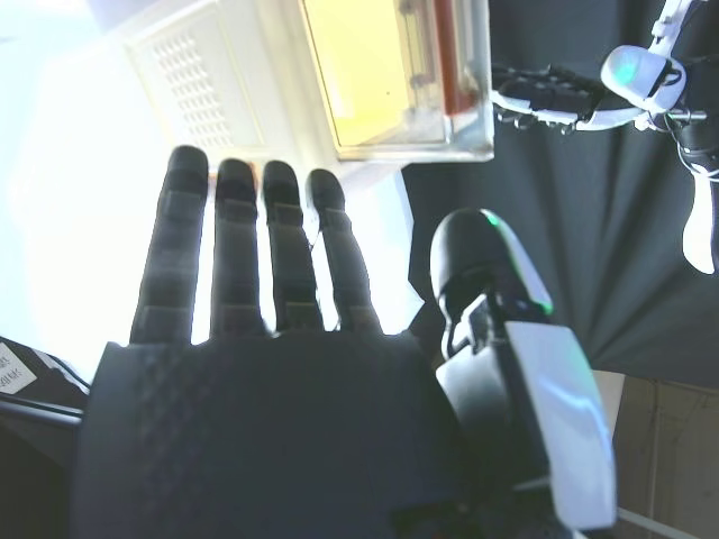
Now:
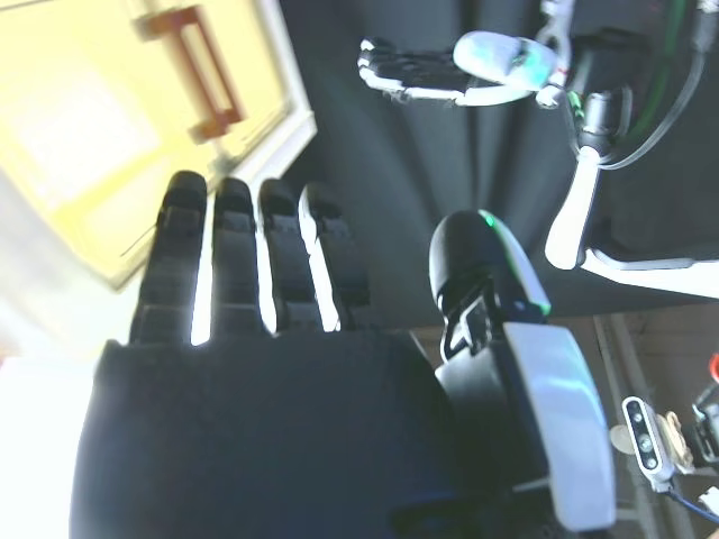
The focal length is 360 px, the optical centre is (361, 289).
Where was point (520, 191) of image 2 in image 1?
[654, 232]
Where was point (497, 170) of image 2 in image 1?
[632, 205]
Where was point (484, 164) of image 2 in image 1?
[619, 197]
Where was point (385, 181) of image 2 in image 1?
[513, 196]
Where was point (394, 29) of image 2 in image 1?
[553, 57]
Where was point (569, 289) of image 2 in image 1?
[690, 351]
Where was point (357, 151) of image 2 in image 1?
[493, 164]
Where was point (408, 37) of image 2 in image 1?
[565, 65]
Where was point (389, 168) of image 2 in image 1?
[519, 185]
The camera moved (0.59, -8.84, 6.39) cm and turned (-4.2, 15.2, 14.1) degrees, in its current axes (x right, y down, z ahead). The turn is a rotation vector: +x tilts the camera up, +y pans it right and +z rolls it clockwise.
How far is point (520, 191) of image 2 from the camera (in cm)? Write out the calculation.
In image 1: (654, 232)
Lens distortion: too large to triangulate
Depth ≈ 81.3 cm
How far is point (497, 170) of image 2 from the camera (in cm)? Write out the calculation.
In image 1: (632, 205)
Lens distortion: too large to triangulate
Depth ≈ 78.3 cm
